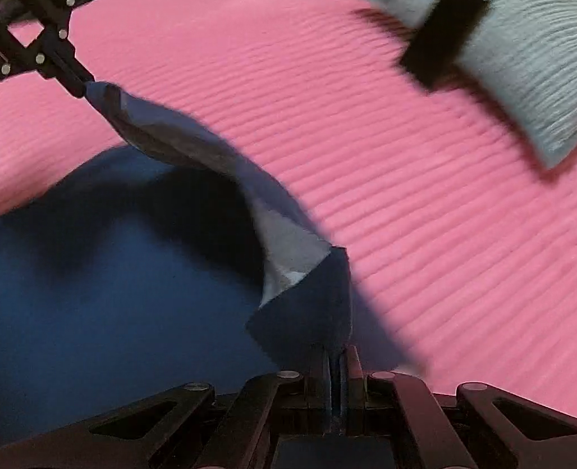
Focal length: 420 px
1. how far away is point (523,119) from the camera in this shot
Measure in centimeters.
approx. 44.6 cm
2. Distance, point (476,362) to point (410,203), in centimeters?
approx. 17.1 cm
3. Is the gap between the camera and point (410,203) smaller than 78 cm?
yes
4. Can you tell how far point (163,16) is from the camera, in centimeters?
approx. 61.6 cm
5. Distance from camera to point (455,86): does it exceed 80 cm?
no
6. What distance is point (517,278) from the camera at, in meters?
approx. 0.369 m
